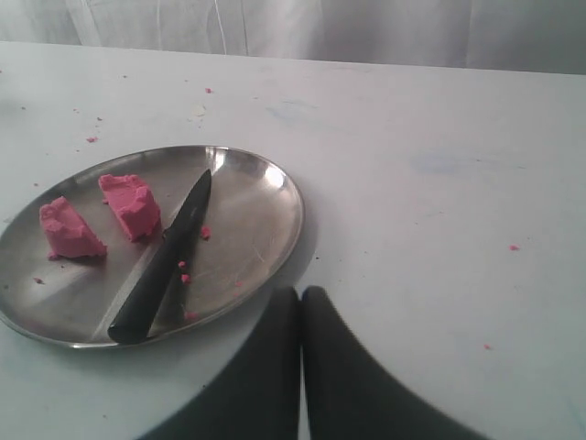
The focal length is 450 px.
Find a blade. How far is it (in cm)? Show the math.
Position in the image: (192, 213)
Opposite edges: (185, 200), (205, 212)
Span in the image = √((205 - 185)² + (212 - 200)²) = 23 px
Actual span ≈ 2.1 cm
Depth = focal length · actual span / span in the image = 450 · 2.1 / 23 = 41.1 cm
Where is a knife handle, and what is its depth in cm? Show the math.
Position in the image: (131, 324)
Opposite edges: (137, 282), (163, 296)
Span in the image = √((163 - 137)² + (296 - 282)²) = 30 px
Actual span ≈ 2.1 cm
Depth = focal length · actual span / span in the image = 450 · 2.1 / 30 = 31.5 cm
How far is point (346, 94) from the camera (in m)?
0.67
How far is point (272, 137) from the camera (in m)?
0.57
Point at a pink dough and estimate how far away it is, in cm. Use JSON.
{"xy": [71, 238], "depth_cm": 37.3}
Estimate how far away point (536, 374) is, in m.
0.28
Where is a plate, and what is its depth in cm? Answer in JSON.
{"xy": [255, 210], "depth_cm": 42.8}
